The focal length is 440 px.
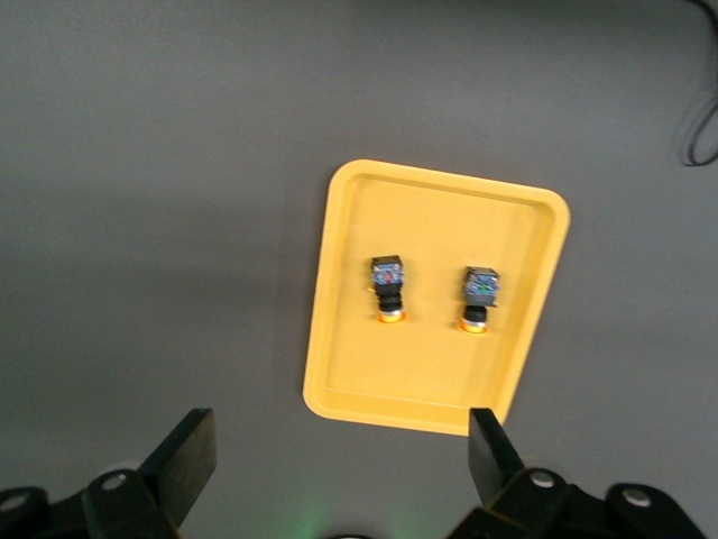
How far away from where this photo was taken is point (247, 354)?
56.0 centimetres

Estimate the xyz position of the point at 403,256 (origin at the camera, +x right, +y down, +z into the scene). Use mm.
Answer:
(49, -17, 517)

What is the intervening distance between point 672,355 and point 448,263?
330 mm

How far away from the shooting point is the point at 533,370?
57.0cm

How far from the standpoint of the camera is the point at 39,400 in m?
0.58

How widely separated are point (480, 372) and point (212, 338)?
35.0 centimetres

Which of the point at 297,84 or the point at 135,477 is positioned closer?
the point at 135,477

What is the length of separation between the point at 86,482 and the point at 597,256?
768 mm

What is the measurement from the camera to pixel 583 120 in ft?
1.53

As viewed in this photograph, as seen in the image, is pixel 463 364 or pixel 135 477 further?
pixel 463 364

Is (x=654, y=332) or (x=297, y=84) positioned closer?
(x=297, y=84)

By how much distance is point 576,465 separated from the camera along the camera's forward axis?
24.52 inches

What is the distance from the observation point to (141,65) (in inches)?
17.60

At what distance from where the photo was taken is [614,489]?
99 millimetres

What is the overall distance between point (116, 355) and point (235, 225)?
9.60 inches

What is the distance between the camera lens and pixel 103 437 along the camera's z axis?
60.3cm

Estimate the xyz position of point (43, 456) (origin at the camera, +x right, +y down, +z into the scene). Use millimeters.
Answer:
(-455, 264, 614)
